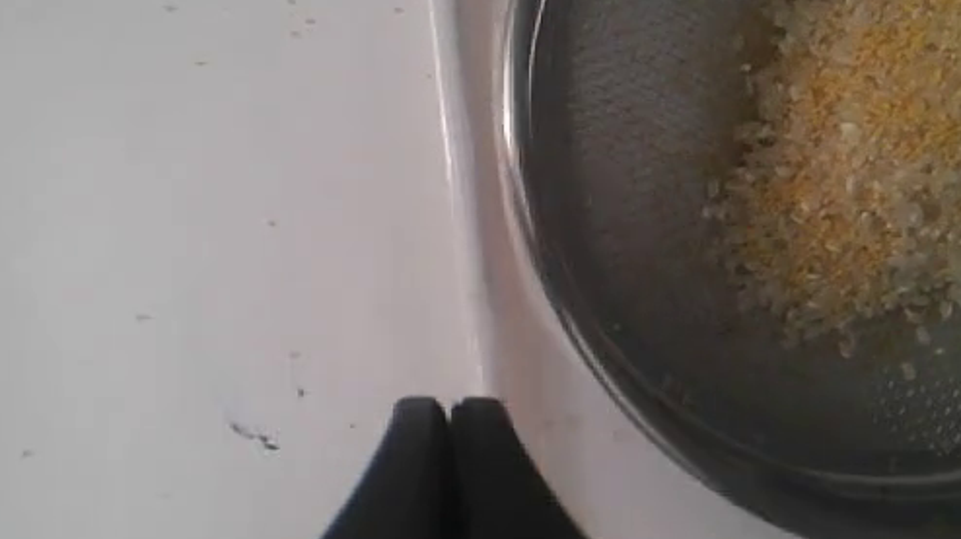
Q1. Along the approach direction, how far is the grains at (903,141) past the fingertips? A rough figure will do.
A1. Approximately 129 mm

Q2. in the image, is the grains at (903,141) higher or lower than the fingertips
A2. Higher

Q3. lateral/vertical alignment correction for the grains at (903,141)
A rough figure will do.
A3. 114 mm right / 5 mm up

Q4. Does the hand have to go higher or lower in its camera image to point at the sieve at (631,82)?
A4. Up

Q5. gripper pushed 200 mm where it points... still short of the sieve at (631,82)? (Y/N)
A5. N

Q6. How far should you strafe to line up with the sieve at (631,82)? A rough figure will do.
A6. 51 mm right

